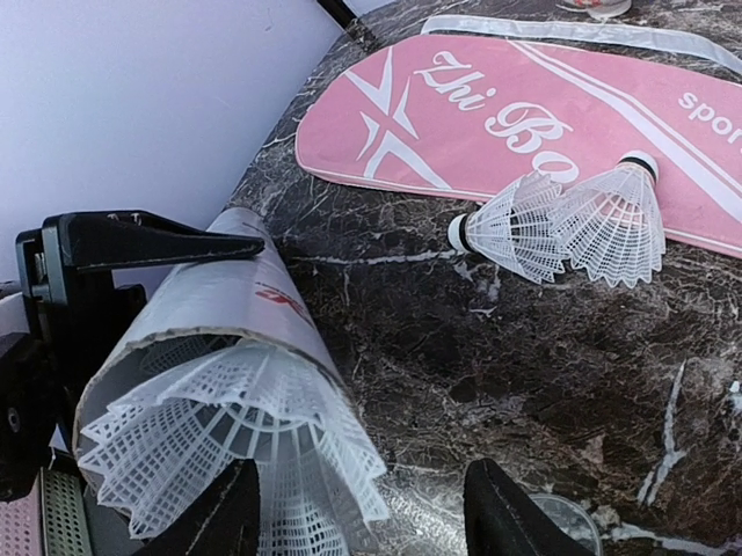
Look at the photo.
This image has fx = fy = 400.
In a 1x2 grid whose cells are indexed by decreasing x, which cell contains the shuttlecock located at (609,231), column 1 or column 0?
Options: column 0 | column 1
column 0
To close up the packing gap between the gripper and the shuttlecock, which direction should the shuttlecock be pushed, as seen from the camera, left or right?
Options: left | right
left
